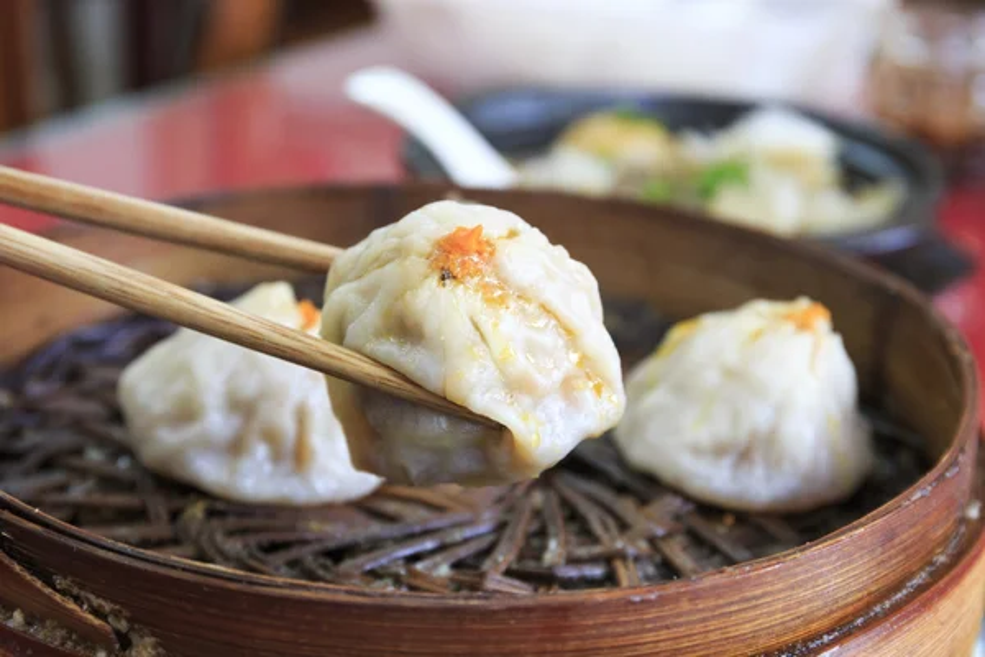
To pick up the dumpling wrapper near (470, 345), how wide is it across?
around 5.3 cm
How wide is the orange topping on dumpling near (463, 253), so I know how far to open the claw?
around 0.9 cm
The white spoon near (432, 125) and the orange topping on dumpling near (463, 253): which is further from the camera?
the white spoon
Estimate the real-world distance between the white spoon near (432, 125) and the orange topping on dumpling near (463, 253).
around 17.9 cm
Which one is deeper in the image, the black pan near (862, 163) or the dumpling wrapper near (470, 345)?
the black pan
